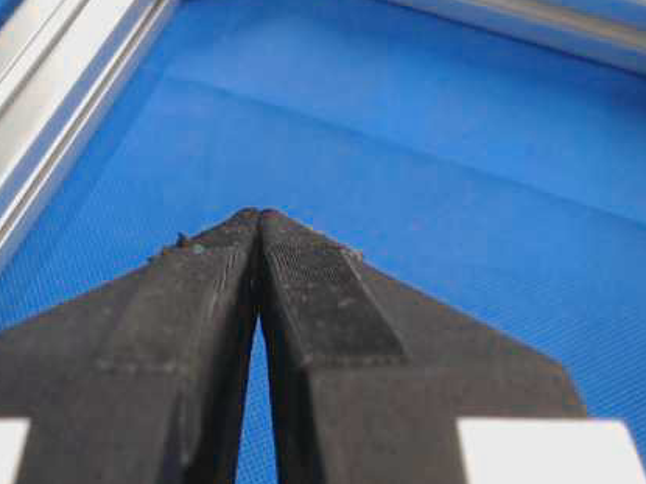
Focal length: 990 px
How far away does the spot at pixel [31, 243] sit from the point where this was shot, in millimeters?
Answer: The spot at pixel [31, 243] sits about 253 mm away.
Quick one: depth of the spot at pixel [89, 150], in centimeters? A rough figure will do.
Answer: Its depth is about 27 cm.
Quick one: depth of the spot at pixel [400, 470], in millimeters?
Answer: I'd estimate 68 mm.
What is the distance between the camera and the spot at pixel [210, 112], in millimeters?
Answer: 287 mm, roughly.
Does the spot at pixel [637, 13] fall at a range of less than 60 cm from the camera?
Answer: Yes.
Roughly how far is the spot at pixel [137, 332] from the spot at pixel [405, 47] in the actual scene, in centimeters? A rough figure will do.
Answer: Estimated: 24 cm.
